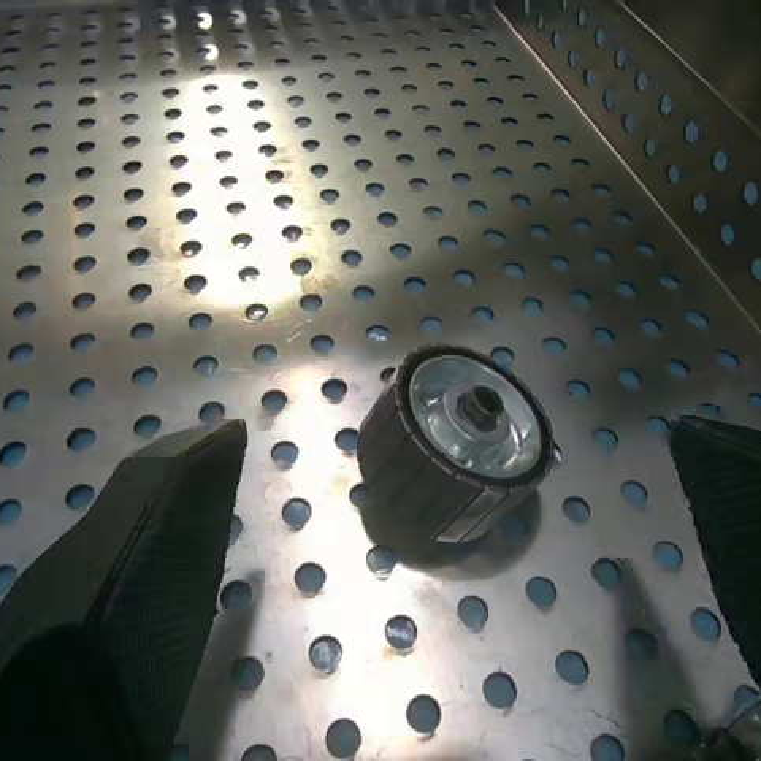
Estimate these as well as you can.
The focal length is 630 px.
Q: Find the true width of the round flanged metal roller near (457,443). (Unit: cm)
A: Approx. 3.4 centimetres
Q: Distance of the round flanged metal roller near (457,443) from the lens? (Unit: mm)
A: Approx. 117 millimetres
